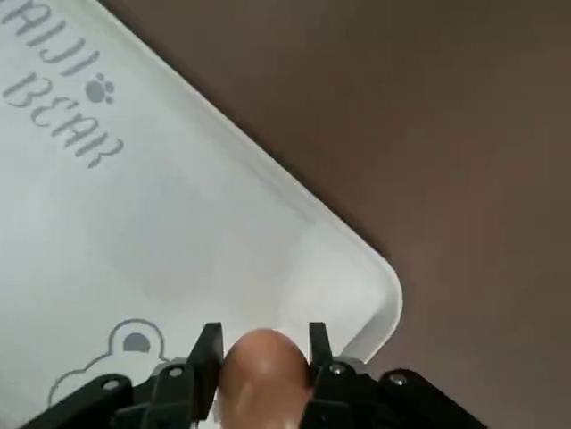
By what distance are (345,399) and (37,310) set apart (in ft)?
0.616

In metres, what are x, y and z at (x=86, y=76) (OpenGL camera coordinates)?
(-0.110, 0.076, -0.187)

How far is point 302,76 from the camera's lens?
0.649 ft

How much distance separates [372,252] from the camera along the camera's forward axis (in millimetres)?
195

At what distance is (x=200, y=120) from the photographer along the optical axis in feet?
0.632

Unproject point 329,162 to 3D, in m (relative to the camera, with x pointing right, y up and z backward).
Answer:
(0.025, 0.031, -0.201)

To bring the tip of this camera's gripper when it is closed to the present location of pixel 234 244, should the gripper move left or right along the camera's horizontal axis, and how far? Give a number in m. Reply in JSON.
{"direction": "left", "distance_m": 0.022}

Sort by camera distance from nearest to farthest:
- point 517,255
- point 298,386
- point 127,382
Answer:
point 127,382 → point 298,386 → point 517,255

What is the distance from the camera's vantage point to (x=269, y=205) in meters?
0.199

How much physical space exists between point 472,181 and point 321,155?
0.305 ft

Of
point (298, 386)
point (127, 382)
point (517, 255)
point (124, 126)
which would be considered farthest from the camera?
point (517, 255)

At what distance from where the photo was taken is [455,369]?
0.213 metres

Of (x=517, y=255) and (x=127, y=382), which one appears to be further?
(x=517, y=255)

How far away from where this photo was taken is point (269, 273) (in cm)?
20.1

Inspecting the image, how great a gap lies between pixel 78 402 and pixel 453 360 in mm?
203

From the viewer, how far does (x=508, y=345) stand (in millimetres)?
214

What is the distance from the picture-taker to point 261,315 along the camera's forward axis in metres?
0.202

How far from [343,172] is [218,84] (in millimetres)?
87

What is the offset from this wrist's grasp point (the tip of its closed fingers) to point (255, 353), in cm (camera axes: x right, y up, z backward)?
(-0.4, -0.2, 1.4)

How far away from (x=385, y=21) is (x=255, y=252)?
0.153 m

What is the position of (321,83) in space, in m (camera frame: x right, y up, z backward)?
(0.020, 0.076, -0.199)

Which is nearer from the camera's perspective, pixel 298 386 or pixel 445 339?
pixel 298 386

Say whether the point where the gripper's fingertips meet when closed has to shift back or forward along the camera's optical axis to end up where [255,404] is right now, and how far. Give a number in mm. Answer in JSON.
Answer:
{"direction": "back", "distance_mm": 24}

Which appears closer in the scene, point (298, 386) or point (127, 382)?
point (127, 382)

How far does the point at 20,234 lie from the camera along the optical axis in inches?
7.53

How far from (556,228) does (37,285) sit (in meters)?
0.309

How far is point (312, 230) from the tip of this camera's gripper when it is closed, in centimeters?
6.9
